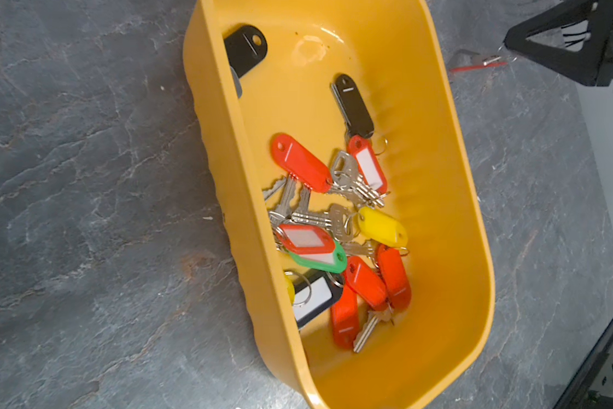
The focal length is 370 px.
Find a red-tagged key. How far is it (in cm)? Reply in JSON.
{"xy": [292, 157], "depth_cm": 23.8}
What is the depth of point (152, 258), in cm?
19.0
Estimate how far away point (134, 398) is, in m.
0.18
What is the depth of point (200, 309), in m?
0.20
